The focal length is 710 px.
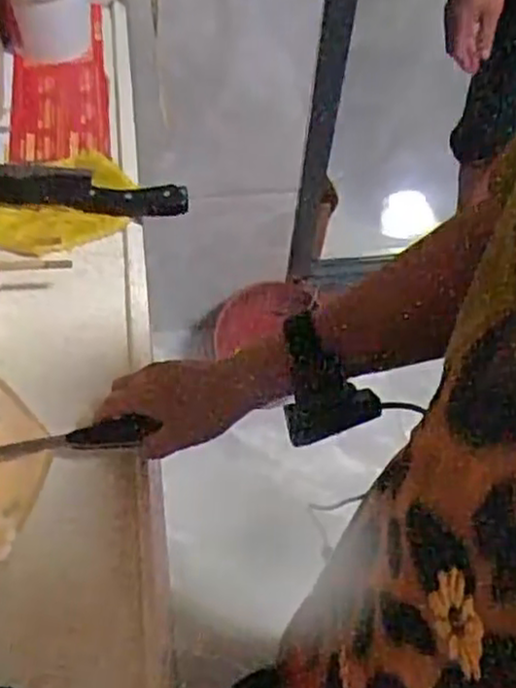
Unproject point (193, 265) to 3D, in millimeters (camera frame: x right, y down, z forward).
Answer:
(-144, -169, 1562)

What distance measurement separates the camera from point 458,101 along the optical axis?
6.585ft

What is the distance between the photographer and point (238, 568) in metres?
1.38

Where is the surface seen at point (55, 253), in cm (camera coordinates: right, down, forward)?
(-21.0, -9.4, 72.6)

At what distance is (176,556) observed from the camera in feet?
4.49

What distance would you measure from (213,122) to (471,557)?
1.21 metres

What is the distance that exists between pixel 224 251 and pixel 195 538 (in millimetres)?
609

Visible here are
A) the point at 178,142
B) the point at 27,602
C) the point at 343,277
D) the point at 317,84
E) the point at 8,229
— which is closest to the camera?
the point at 27,602

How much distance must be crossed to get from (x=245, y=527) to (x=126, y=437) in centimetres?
86.4

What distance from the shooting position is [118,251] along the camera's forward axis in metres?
0.76

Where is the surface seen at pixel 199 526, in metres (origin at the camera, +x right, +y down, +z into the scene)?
(-0.116, 0.359, 1.369)

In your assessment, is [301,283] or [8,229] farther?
[301,283]

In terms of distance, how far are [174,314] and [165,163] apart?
0.41m

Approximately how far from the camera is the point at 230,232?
1495mm

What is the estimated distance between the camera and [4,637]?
498mm

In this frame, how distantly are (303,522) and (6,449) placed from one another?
0.91 m

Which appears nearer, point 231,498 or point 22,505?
point 22,505

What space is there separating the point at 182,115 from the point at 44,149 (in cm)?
46.4

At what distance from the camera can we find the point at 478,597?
0.818 feet

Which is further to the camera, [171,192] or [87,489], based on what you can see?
[171,192]

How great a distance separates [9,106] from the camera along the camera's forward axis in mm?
877

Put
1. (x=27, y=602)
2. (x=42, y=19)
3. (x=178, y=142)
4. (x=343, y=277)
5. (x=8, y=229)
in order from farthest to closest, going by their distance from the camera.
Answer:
(x=343, y=277) > (x=178, y=142) > (x=42, y=19) > (x=8, y=229) > (x=27, y=602)

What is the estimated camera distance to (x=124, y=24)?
104.5cm
